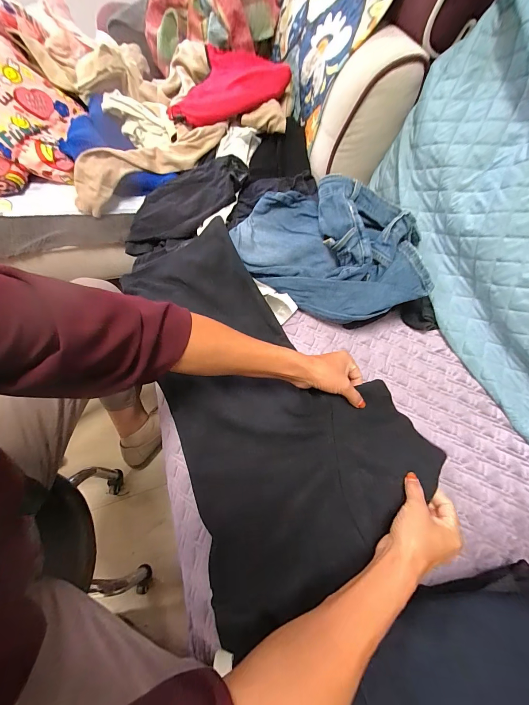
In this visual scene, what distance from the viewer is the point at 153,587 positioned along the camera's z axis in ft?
2.239

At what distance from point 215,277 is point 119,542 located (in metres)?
0.680

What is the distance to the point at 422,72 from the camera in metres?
0.551

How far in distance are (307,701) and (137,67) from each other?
4.387 ft

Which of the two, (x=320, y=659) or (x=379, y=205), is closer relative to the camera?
(x=320, y=659)

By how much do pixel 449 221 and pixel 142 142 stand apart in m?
0.793

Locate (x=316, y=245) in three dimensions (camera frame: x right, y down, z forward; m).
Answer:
(0.096, -0.200, 0.536)

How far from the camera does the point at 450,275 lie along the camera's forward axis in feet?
1.874

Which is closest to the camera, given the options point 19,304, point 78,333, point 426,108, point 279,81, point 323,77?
point 19,304

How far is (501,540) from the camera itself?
0.422m

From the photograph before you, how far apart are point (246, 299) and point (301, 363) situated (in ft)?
0.654

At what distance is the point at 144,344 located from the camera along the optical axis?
315 mm

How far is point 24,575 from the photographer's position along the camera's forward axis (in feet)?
0.989

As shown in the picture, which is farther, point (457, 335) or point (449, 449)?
point (457, 335)

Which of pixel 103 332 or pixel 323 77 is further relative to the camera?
pixel 323 77

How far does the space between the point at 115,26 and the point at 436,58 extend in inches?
47.86

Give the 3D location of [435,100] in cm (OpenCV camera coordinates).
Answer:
(32.0, -47.2, 53.3)

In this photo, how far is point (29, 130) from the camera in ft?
2.279

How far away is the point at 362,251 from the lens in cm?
48.2

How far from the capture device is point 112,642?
36.9 cm

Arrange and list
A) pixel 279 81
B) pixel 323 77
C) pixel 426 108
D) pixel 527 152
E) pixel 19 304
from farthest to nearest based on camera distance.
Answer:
pixel 279 81 → pixel 323 77 → pixel 426 108 → pixel 527 152 → pixel 19 304

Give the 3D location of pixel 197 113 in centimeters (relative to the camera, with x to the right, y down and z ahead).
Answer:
(-17.2, -61.7, 72.8)

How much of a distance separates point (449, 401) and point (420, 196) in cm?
41.8
